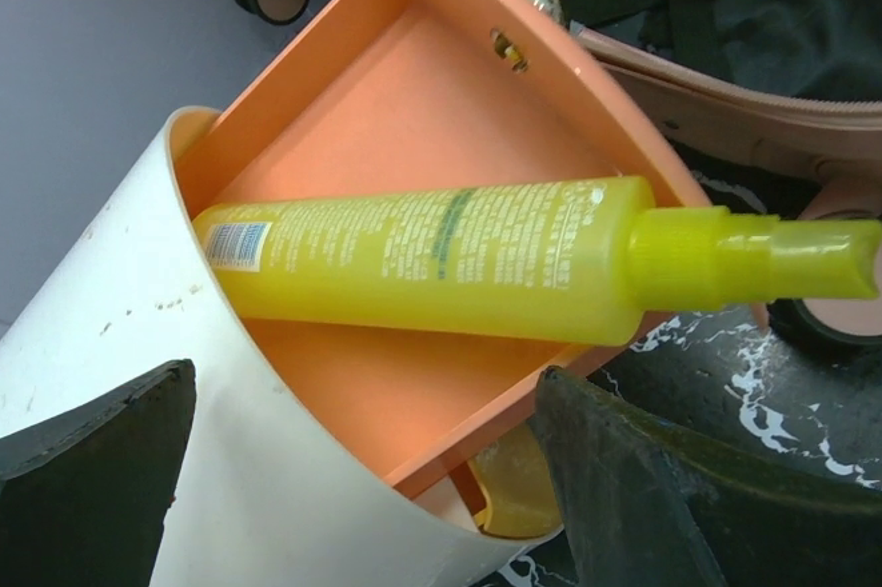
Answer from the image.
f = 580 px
**Question:** Is the yellow bottle seen at (530, 260) to the left or right of the orange box seen at (392, 106) in the image?
a: right
b: left
**Answer:** a

**Question:** Looking at the orange box seen at (392, 106), would the yellow bottle seen at (530, 260) have to come closer to the camera or go farther from it to end up there?
a: closer
b: farther
**Answer:** b

**Question:** The orange box seen at (392, 106) won't move. To reach it, does the yellow bottle seen at (530, 260) go up or down in the image?
a: down
b: up
**Answer:** b

